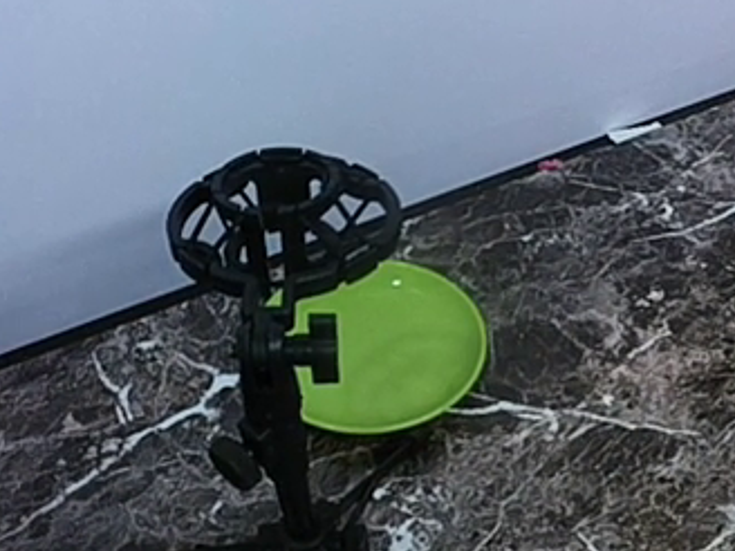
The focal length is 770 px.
**The spot at pixel (x=330, y=359) or the spot at pixel (x=536, y=343), which one's closer?**
The spot at pixel (x=330, y=359) is closer.

**What is the distance between the camera and the spot at pixel (x=115, y=23)?**
The camera is 17.4 in from the spot at pixel (x=115, y=23).

**The spot at pixel (x=323, y=523) is how far from the camera?**
I'd estimate 13.6 in.

**Estimate the distance between the camera and the spot at pixel (x=301, y=157).**
The depth is 12.6 in.

**which one closer to camera, the spot at pixel (x=162, y=61) or the spot at pixel (x=196, y=543)?**
The spot at pixel (x=196, y=543) is closer.

**How far apart are the spot at pixel (x=162, y=61) and the spot at pixel (x=323, y=523) in real space, point to point?**
I'd say 11.9 in.

